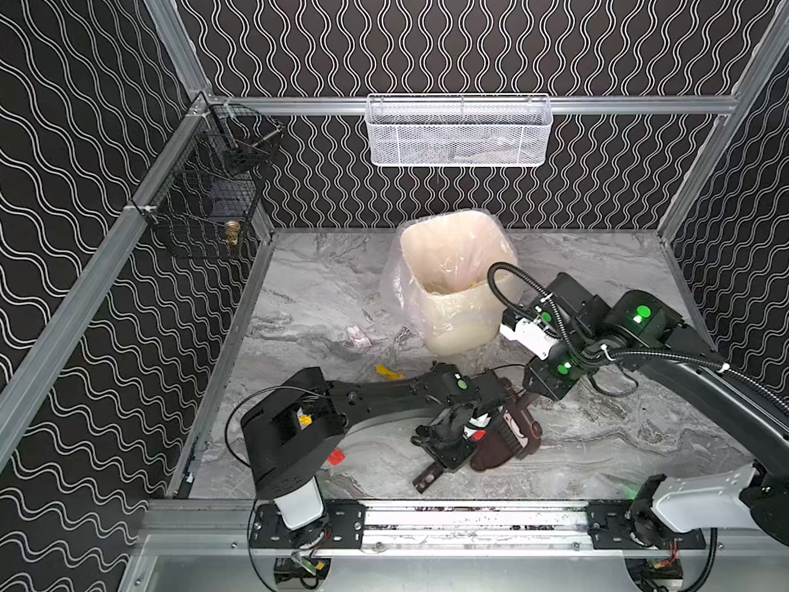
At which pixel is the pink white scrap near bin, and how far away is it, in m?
(359, 338), 0.997 m
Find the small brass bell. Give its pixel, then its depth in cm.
(232, 227), 83.1 cm
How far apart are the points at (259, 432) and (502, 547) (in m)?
0.519
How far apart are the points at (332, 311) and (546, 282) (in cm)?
56.7
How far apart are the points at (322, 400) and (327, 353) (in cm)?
51.2
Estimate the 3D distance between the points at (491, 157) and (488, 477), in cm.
65.8
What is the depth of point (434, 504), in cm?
78.9
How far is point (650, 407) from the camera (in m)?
0.903
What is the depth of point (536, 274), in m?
1.137
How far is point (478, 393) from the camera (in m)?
0.672
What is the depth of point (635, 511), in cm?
67.9
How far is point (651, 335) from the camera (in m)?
0.459
